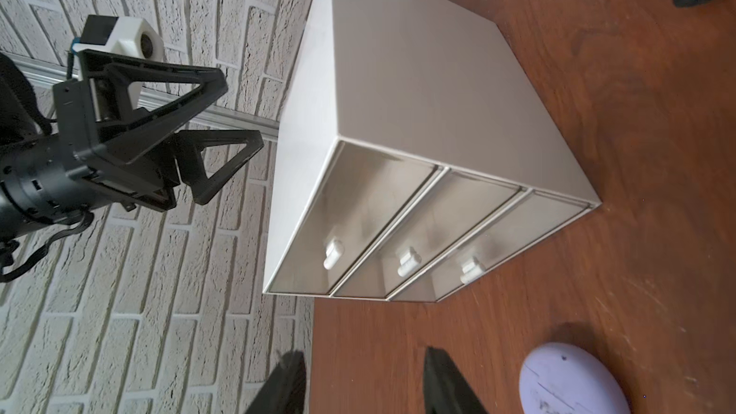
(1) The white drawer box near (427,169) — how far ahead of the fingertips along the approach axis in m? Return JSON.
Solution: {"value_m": 0.057}
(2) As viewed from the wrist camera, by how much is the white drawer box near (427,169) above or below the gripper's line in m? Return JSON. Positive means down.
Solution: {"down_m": -0.036}
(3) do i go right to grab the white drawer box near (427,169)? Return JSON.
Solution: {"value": true}
